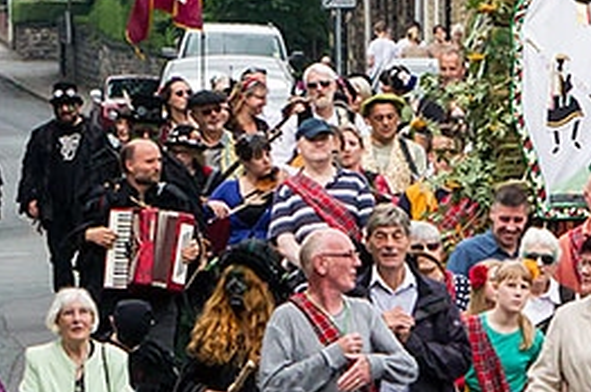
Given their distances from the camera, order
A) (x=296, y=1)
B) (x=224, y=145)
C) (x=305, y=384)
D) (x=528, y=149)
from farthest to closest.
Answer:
(x=296, y=1), (x=224, y=145), (x=528, y=149), (x=305, y=384)

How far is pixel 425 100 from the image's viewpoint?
24.6 metres

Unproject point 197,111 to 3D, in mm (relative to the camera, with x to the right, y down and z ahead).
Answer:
(-621, -536, 21790)

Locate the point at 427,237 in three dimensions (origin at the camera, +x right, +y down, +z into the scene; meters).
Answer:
(0.60, 0.19, 15.71)

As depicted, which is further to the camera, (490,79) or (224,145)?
(224,145)

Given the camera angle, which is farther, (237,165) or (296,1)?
(296,1)

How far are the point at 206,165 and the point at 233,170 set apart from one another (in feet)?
7.34

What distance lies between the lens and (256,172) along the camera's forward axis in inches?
740

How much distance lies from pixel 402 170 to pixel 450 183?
9.18ft

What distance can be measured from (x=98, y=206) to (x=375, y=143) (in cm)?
435

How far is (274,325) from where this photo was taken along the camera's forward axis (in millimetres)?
12841

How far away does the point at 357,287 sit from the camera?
13.8 meters

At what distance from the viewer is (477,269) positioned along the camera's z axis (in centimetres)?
1550

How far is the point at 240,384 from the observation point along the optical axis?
13.9 meters

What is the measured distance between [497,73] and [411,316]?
17.3ft

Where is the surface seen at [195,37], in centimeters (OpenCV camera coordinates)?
(-163, -258, 5577)

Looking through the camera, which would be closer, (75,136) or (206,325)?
(206,325)

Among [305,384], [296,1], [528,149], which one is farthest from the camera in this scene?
[296,1]

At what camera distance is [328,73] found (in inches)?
930

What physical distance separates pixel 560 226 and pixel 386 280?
16.7ft

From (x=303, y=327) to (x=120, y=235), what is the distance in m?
4.90

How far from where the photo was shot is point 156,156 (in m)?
18.1

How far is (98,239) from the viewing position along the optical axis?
1760cm
